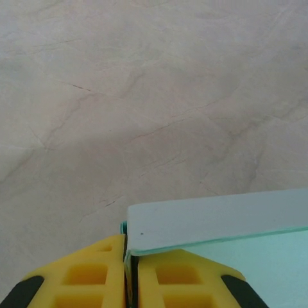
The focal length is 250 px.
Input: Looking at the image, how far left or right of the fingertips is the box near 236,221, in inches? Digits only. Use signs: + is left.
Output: -1.3
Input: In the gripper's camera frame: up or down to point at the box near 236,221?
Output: up
